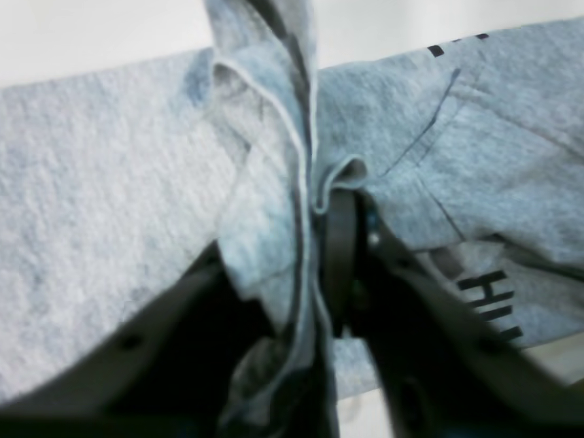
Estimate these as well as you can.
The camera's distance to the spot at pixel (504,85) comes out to 19.6 cm.
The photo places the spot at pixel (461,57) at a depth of 19.6 cm.
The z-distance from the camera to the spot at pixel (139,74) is 18.4 cm.
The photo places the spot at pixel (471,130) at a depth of 18.8 cm.
